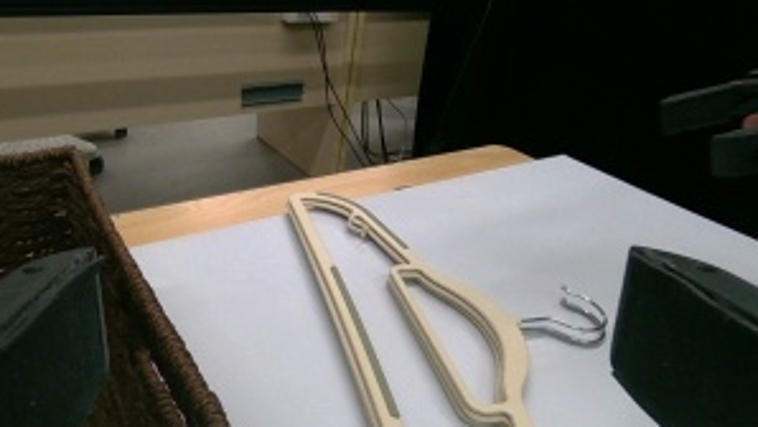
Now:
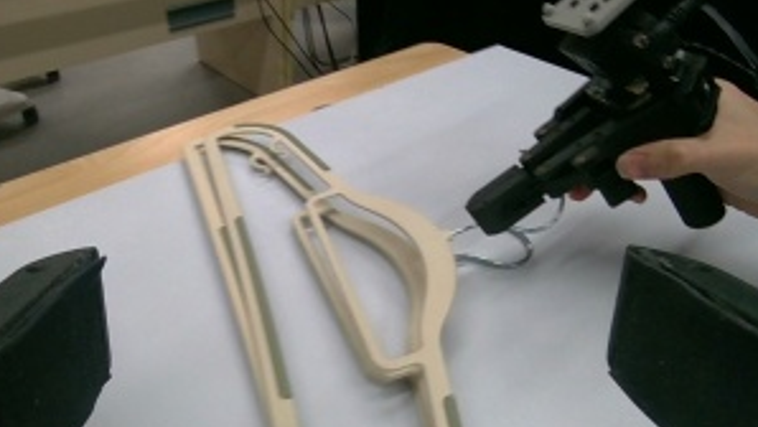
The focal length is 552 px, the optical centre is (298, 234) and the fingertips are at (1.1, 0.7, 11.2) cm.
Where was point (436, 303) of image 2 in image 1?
[514, 366]
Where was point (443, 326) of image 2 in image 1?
[524, 385]
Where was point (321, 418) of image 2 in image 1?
out of view
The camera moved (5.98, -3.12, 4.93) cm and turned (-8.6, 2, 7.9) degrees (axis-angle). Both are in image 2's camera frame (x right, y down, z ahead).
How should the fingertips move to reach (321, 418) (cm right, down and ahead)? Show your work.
Match in image 1: out of view, so can't triangulate
Estimated depth ≈ 27.7 cm
Right of the camera = (x − centre x) × depth ÷ focal length = (321 − 298) × 27.7 ÷ 552 = 1.2 cm
Down from the camera = (y − centre y) × depth ÷ focal length = (418 − 234) × 27.7 ÷ 552 = 9.2 cm
From the fingertips = (right, down, depth) − fingertips = (1.2, 9.2, 27.7) − (1.1, 0.7, 11.2) = (0.1, 8.5, 16.5) cm
If I closed now, would that point be between the fingertips? no
